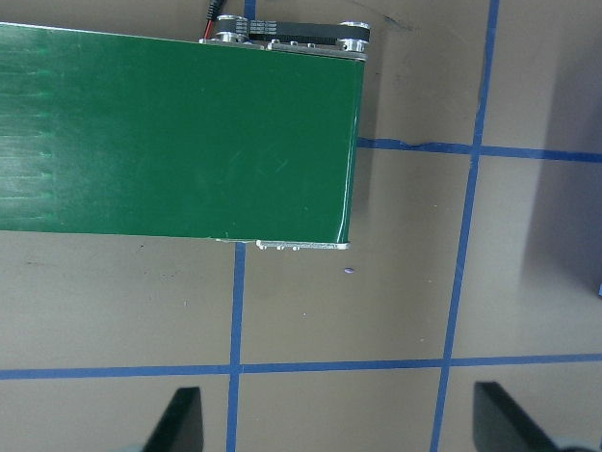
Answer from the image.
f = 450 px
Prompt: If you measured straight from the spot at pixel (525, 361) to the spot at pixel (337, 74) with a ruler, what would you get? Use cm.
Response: 40.3

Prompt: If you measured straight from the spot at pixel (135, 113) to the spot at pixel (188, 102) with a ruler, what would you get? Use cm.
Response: 4.0

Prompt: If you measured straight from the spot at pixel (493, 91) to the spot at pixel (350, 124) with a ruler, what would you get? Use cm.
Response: 18.6

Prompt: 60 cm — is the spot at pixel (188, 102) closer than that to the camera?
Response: yes

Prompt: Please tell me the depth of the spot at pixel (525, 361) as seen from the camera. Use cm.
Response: 52.1

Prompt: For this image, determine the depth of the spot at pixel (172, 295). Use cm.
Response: 43.5

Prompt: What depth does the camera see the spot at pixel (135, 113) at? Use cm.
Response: 33.3

